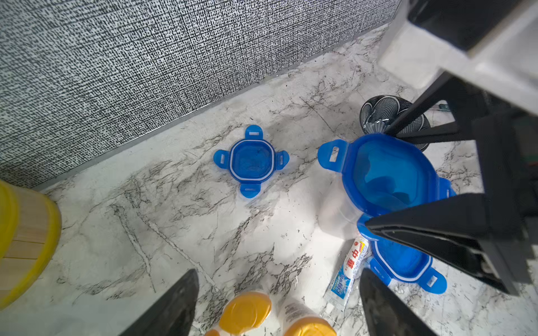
Is the orange-capped bottles @ [245, 311] to the gripper's left or to its right? Answer: left
Where along the depth axis is the orange-capped bottles @ [245, 311], counting from the camera? Answer: 145 mm
how much up/down does the arm need to go, in the gripper frame, to face the orange-capped bottles @ [245, 311] straight on Answer: 68 mm down
